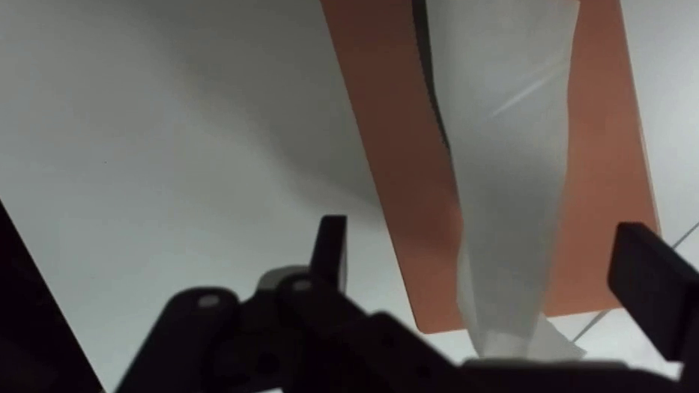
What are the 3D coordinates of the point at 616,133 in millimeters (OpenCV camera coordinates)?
(106, -25, 211)

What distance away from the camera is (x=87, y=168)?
0.45 meters

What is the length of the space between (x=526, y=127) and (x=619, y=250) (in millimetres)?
44

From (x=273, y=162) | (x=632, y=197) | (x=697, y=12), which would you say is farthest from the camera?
(x=273, y=162)

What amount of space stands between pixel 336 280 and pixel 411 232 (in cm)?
12.5

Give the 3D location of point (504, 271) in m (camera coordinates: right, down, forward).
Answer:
(0.042, 0.020, 0.145)

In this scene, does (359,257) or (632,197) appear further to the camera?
(359,257)

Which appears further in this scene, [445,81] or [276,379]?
[445,81]

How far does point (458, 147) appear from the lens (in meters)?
0.15

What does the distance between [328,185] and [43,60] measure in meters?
0.24

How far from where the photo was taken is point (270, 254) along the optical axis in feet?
1.41

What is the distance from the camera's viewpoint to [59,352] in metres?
0.61

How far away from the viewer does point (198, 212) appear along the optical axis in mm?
435

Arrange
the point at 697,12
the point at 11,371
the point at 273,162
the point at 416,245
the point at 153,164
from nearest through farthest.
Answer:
the point at 416,245 < the point at 697,12 < the point at 273,162 < the point at 153,164 < the point at 11,371

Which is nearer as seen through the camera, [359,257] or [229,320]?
[229,320]

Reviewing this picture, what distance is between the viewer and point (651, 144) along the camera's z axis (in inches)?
12.77

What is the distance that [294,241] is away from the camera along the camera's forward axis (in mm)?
418

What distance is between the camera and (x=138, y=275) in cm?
47.2

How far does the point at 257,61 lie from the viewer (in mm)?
380

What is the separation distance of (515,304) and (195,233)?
340 mm

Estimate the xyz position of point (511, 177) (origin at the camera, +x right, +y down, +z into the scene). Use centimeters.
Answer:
(4.6, -0.6, 15.3)

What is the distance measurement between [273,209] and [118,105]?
0.14 metres

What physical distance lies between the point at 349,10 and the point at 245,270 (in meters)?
0.27
